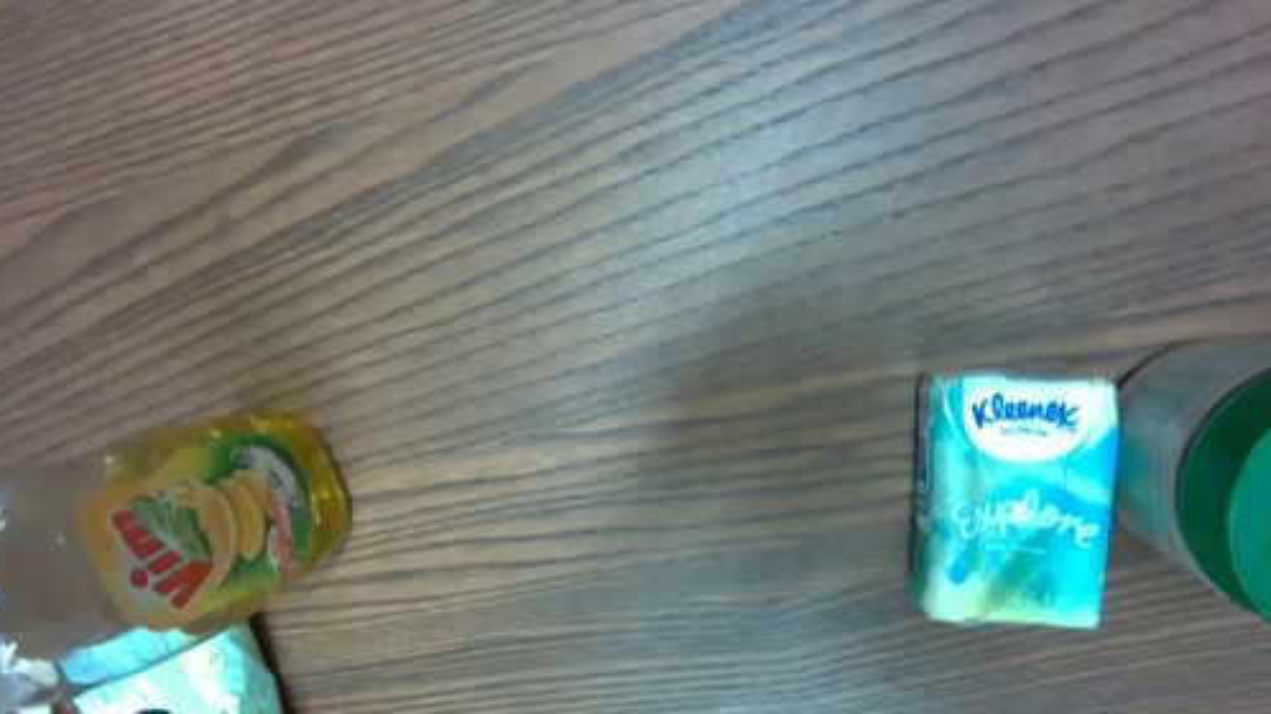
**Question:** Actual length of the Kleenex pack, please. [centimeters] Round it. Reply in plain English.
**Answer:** I make the Kleenex pack about 7 cm.

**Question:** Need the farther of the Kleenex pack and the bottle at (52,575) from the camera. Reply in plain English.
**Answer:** The Kleenex pack is the farther one.

